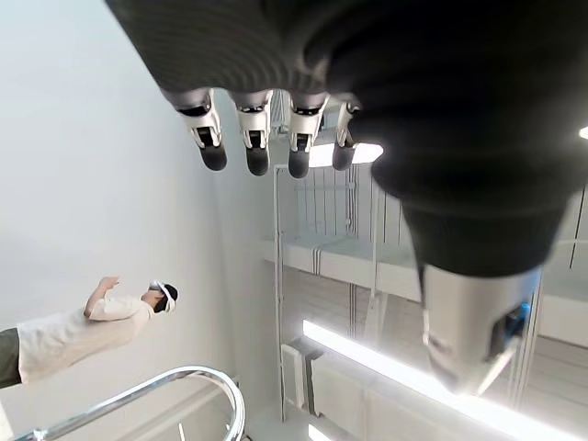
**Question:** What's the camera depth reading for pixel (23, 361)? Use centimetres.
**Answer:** Approximately 119.3 cm

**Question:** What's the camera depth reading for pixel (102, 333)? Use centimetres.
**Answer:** Approximately 137.4 cm

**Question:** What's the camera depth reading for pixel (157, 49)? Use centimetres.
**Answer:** Approximately 7.0 cm

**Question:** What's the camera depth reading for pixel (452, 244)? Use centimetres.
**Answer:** Approximately 6.4 cm

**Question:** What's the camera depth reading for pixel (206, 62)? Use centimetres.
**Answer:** Approximately 7.3 cm

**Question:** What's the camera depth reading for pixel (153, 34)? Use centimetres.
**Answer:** Approximately 6.5 cm

